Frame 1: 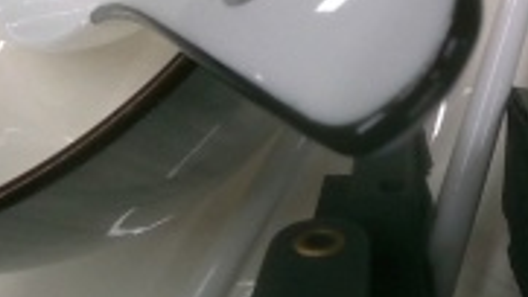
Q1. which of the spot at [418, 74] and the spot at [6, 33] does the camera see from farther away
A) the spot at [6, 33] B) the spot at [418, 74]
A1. A

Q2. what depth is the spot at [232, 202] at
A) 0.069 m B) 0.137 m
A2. B

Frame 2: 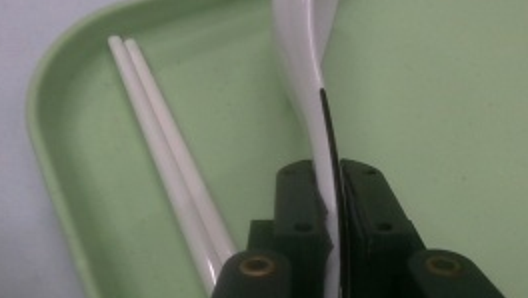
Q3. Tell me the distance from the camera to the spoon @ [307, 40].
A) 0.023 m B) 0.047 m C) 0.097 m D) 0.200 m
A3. C

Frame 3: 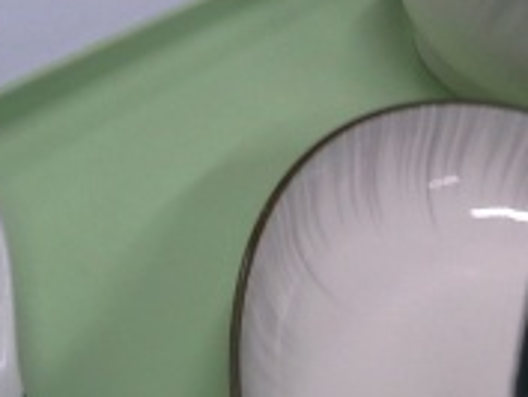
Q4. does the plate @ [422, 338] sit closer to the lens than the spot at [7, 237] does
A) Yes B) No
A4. B

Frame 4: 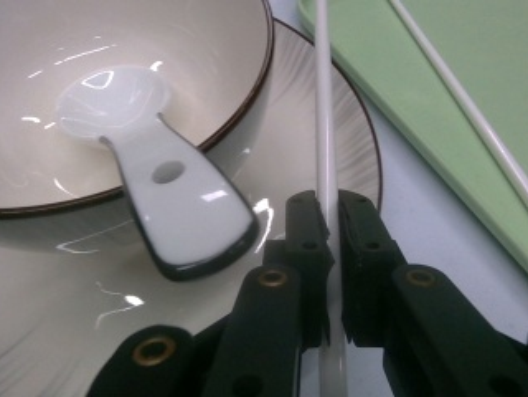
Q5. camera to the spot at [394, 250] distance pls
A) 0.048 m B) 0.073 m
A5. B

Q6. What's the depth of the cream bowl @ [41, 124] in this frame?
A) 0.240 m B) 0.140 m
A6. B

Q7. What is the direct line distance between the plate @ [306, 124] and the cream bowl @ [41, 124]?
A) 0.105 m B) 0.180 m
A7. A

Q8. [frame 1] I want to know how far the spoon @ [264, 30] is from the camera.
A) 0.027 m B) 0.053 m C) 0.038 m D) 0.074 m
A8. B

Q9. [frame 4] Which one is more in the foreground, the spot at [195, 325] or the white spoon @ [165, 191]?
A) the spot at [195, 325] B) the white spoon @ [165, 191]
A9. B

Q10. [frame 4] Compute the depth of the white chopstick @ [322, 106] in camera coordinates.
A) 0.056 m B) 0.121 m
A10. B

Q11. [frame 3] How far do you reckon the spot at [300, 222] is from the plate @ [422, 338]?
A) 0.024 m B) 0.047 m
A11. B

